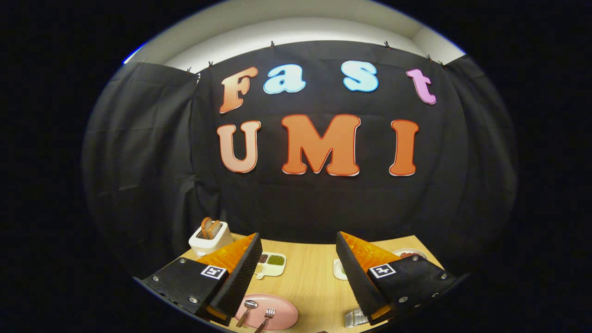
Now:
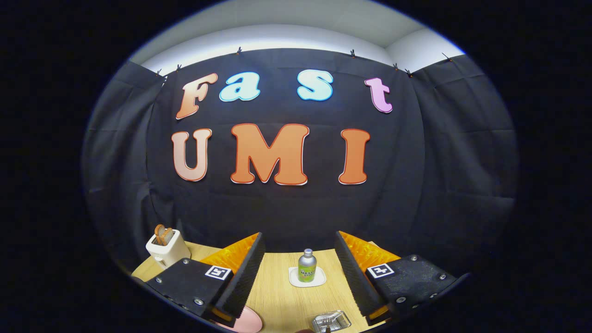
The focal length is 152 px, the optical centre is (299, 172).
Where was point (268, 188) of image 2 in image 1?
[319, 178]
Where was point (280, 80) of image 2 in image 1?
[324, 71]
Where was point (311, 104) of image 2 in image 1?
[359, 95]
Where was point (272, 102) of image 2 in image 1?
[319, 94]
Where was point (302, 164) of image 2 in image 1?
[354, 155]
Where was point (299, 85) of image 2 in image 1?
[345, 76]
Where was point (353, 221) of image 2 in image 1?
[399, 214]
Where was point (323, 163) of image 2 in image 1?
[375, 154]
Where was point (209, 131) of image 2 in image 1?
[258, 123]
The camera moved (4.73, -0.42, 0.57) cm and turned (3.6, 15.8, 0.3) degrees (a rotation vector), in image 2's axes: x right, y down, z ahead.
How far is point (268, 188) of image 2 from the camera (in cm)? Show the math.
Match in image 1: (319, 178)
Lens distortion: small
Corrected for the turn = (319, 178) rotated by (-3.6, -15.8, -0.3) degrees = (277, 188)
Shift in x = 277 - 268 = 9 px, too small to triangulate
Depth ≈ 66.5 cm
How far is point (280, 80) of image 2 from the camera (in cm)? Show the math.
Match in image 1: (324, 71)
Lens distortion: too large to triangulate
Depth ≈ 60.9 cm
